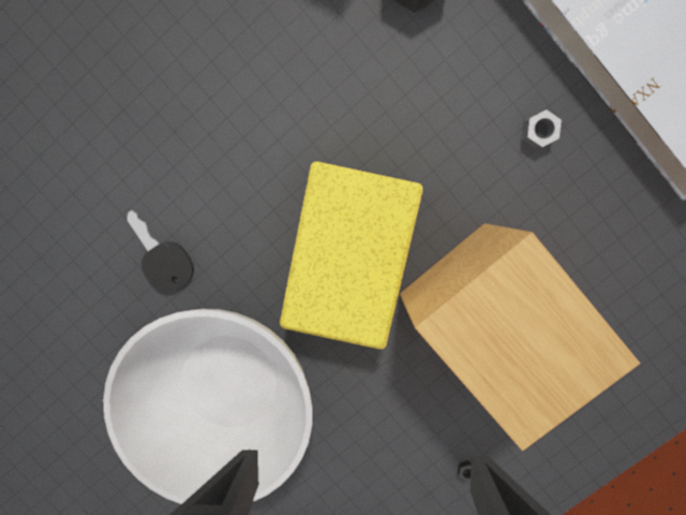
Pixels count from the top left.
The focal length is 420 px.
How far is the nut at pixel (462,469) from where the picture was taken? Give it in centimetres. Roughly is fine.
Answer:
The nut at pixel (462,469) sits about 25 centimetres away.
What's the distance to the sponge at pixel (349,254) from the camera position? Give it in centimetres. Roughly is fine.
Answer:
21 centimetres from the camera.
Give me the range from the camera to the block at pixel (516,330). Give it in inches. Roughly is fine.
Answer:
7 inches.
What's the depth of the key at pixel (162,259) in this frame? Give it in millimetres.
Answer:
241 millimetres, roughly.
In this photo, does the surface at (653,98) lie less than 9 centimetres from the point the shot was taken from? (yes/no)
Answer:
no
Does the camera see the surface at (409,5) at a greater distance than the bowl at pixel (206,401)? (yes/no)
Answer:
no
